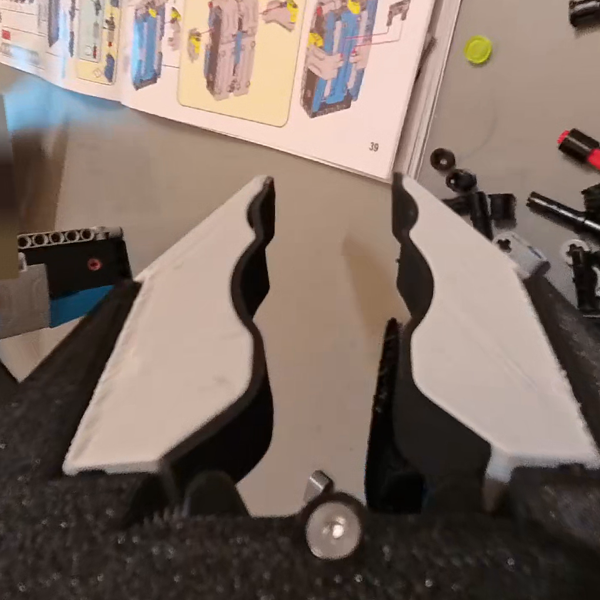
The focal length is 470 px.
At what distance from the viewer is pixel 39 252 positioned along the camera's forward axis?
257 millimetres

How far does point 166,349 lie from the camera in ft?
0.271

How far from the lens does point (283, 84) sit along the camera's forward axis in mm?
184

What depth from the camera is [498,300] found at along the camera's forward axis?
0.281 feet

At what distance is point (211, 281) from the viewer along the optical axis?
0.095 metres

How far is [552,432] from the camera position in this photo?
0.218ft

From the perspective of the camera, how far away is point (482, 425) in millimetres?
68

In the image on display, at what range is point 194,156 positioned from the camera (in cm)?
23.5

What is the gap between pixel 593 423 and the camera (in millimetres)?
67
